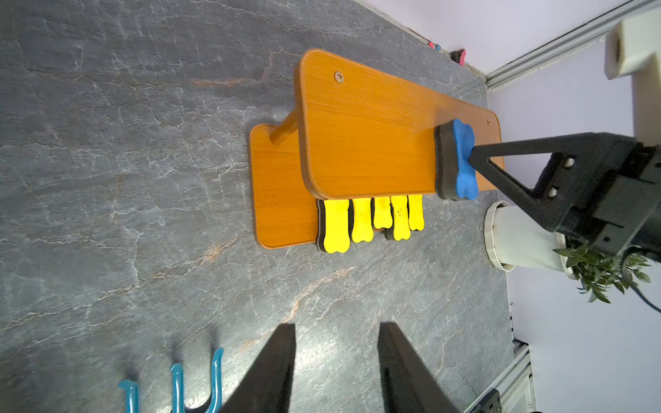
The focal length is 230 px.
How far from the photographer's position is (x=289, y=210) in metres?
0.28

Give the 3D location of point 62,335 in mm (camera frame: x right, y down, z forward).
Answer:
(-208, 94, 178)

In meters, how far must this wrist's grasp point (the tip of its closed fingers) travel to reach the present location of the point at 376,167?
0.12

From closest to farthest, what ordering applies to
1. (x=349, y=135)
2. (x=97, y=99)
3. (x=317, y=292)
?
(x=349, y=135) → (x=97, y=99) → (x=317, y=292)

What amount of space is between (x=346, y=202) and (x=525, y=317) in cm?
70.2

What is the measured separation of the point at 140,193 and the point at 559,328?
90.6cm

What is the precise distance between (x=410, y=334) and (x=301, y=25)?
1.552 ft

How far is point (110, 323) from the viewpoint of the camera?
0.19 metres

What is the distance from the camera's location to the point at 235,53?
0.27m

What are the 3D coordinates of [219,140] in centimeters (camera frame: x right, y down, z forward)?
(-12.2, -6.4, 25.0)

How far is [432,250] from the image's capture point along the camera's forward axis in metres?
0.44

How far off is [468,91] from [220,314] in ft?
2.20

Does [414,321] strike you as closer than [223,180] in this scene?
No

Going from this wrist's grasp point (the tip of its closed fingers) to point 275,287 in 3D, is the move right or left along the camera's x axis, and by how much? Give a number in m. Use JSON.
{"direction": "left", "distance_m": 0.066}

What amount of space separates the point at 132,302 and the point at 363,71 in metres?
0.26

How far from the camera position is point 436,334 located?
1.387 ft

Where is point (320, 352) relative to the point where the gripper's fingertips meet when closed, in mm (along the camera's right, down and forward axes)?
(-15, 126, 198)

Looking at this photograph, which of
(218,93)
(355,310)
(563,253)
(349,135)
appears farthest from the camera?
(563,253)

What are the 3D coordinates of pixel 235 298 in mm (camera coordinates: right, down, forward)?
(-102, 94, 245)

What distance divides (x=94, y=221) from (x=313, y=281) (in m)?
0.22

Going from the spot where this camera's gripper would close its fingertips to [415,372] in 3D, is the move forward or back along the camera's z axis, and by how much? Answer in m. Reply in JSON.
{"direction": "back", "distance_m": 0.028}

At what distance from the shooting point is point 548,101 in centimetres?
59.2

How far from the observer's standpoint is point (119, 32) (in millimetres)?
212

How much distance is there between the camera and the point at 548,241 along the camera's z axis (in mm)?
455

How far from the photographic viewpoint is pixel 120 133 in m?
0.21

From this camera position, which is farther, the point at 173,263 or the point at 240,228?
the point at 240,228

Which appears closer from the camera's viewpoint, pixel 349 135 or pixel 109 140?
pixel 349 135
